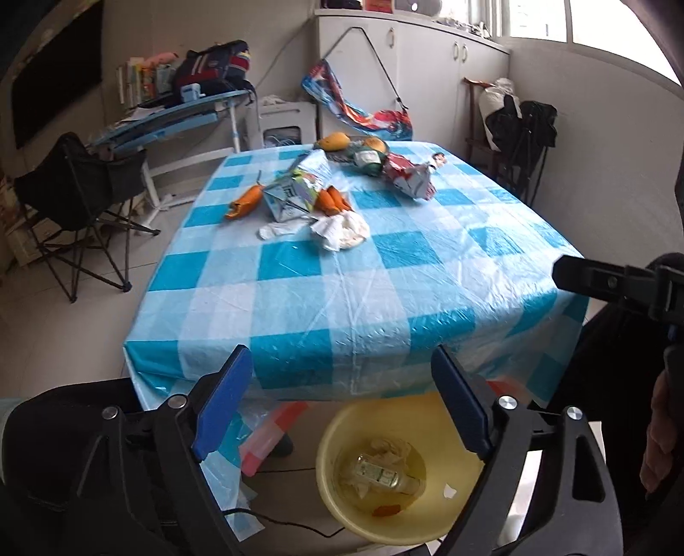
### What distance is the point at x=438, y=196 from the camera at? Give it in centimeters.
~33.3 centimeters.

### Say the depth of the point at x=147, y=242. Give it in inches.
~40.8 inches.

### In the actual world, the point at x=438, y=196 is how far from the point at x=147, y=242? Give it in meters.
~1.296 meters.

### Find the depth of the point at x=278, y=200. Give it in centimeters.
~26.2 centimeters.

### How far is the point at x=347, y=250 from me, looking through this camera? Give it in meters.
~0.239 meters.

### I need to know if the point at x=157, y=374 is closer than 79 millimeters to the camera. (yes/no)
No.

